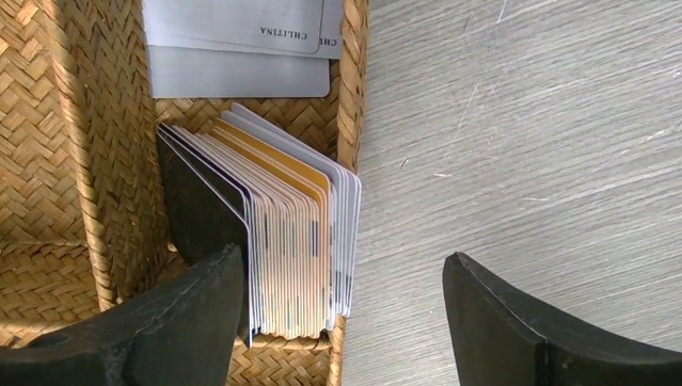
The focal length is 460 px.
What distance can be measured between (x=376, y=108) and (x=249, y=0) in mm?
67

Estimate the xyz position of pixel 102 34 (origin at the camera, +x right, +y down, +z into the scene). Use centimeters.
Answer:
(-8.2, -5.4, 16.1)

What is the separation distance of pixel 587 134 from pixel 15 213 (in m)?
0.273

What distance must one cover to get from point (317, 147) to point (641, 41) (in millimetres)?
146

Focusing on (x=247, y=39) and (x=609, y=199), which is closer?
(x=247, y=39)

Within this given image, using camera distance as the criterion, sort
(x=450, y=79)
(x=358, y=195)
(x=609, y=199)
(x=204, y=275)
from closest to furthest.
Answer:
(x=204, y=275) < (x=358, y=195) < (x=450, y=79) < (x=609, y=199)

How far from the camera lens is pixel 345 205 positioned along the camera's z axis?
0.478 ft

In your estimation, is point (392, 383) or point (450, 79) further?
point (392, 383)

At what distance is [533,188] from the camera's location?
22.0cm

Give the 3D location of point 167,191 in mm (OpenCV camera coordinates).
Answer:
(-78, -1, 208)

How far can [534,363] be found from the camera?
74 millimetres

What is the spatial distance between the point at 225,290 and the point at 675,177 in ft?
0.714

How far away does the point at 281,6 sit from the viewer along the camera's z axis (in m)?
0.183

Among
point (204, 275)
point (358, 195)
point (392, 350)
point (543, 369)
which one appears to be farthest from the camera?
point (392, 350)

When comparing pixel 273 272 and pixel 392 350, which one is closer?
pixel 273 272

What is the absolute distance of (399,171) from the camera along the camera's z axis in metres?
0.216

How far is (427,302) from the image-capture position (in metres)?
0.247

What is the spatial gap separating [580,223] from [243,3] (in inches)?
7.37

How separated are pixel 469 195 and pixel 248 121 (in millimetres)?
109

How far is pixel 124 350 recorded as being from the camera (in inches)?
2.78

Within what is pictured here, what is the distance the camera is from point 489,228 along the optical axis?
22.9 cm

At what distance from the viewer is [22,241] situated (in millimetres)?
228

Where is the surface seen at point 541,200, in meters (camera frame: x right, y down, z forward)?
(0.098, 0.004, 0.223)
